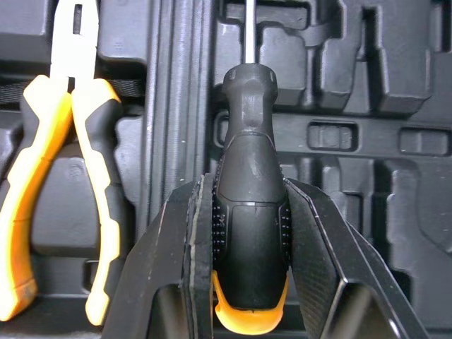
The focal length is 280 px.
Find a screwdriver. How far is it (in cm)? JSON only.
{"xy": [250, 204], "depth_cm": 7.6}
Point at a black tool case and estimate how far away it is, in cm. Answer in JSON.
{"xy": [361, 67], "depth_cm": 12.8}
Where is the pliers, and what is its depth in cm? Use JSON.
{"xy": [49, 109], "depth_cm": 11.7}
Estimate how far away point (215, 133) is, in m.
0.12
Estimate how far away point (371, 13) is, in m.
0.12
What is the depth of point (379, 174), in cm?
12.7
